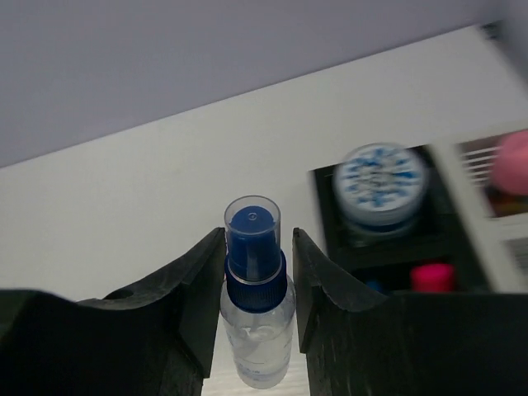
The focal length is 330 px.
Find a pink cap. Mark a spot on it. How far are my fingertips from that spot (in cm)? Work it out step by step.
Where the fingertips would meet: at (258, 237), depth ≈ 14.9 cm
Pink cap: at (510, 165), depth ≈ 23.4 cm
Ahead = object depth - fingertip depth = 23.4 - 14.9 = 8.5 cm
Right of the fingertips ≈ 18.0 cm
Down from the fingertips ≈ -4.1 cm
Total distance = √(ahead² + right² + down²) = √(8.5² + 18.0² + (-4.1)²) = 20.3 cm
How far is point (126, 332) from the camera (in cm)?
5.0
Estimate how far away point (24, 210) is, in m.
0.595
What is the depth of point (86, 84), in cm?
53.6
